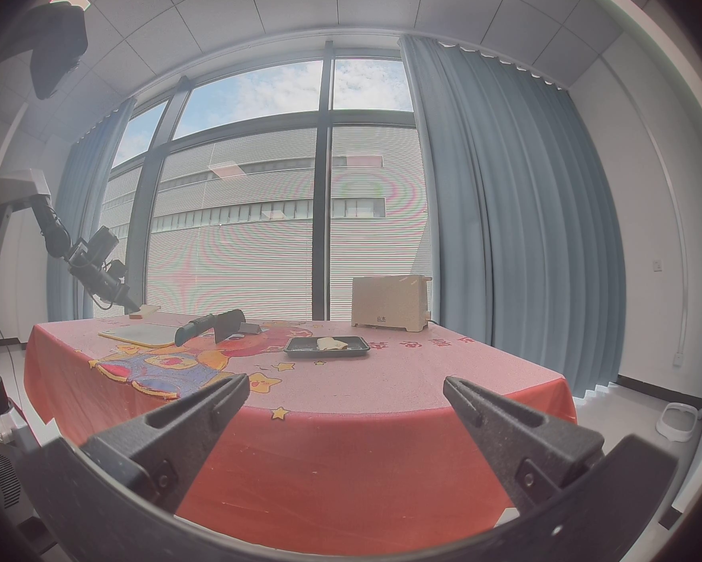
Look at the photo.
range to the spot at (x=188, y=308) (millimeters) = 1159
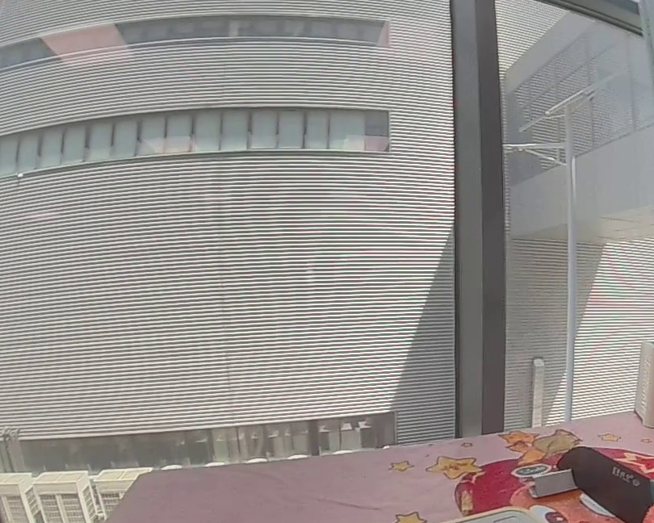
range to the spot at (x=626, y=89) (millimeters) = 1101
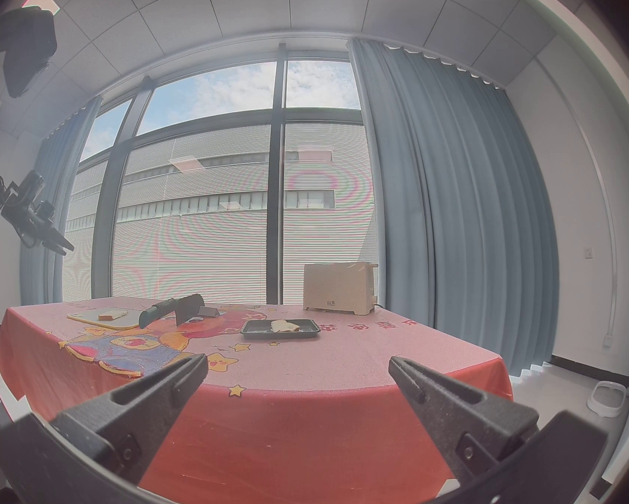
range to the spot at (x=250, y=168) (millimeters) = 1164
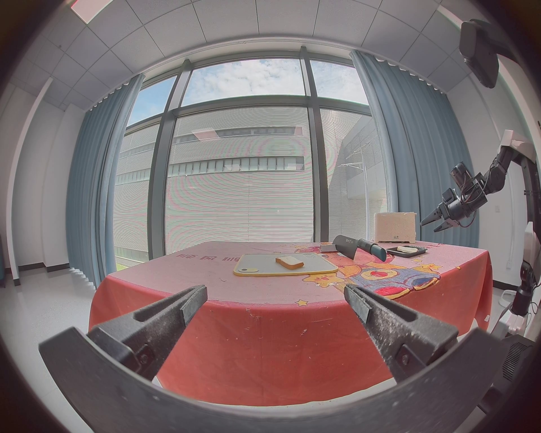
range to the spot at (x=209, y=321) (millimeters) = 184
